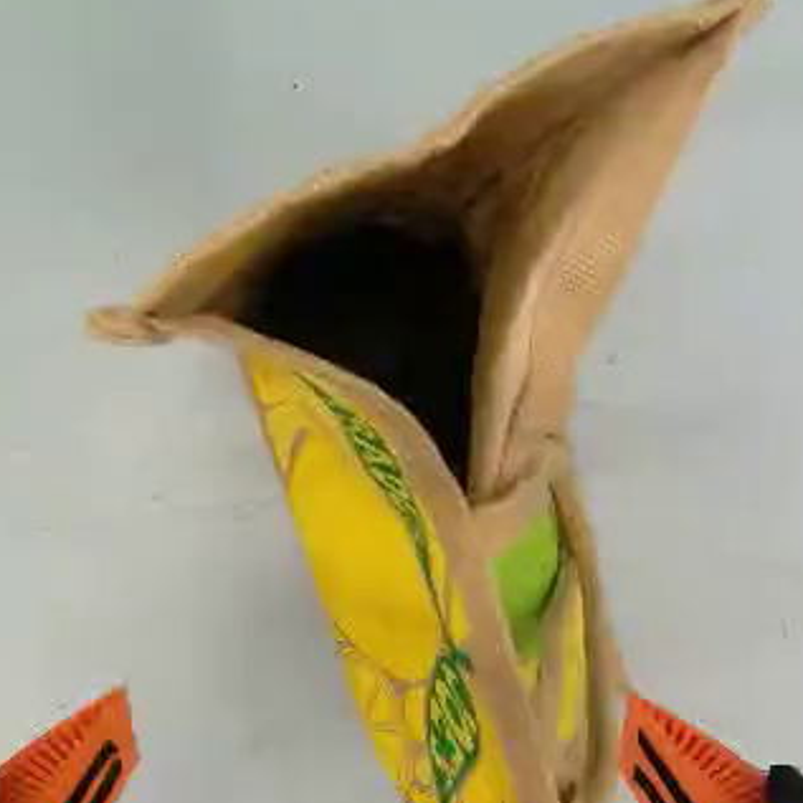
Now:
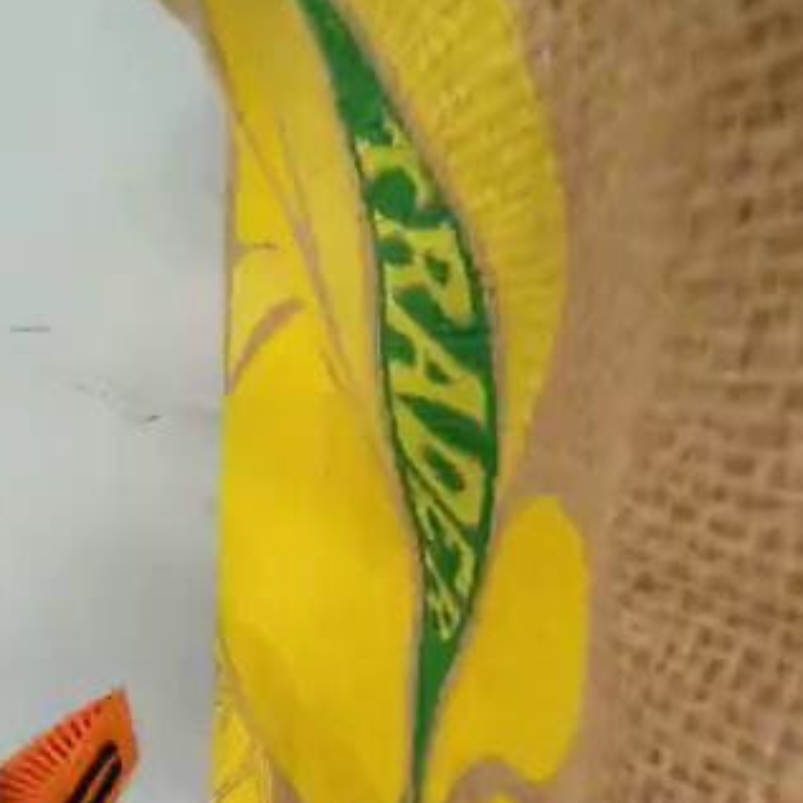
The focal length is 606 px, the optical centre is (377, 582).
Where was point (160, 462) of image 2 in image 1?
[257, 538]
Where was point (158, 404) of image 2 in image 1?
[244, 505]
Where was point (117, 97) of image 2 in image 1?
[164, 349]
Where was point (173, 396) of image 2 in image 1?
[251, 497]
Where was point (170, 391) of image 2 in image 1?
[249, 495]
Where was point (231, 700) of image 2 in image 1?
[351, 653]
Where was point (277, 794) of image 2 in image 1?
[397, 689]
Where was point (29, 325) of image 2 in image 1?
[158, 491]
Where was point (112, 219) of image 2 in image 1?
[184, 414]
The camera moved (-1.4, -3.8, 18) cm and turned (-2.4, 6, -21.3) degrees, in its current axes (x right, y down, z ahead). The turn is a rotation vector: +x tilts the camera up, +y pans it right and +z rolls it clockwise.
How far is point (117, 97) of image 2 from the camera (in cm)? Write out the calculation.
Match in image 1: (164, 349)
Lens distortion: too large to triangulate
Estimated depth ≈ 27.4 cm
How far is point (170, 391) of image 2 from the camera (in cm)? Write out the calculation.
Match in image 1: (249, 495)
Lens distortion: small
With the camera's turn undone = (249, 495) rotated by (2.4, -6, 21.3) degrees = (228, 413)
Parallax in x = 228 − 170 = 58 px
Pixels from centre = 228 − 377 = -149 px
Depth = (focal length × move right − pixels from centre × move ahead) / parallax = (606 × (-1.4) − (-149) × 18) / 58 = (-848.4 − (-2682)) / 58 = 1833.6 / 58 = 31.6 cm
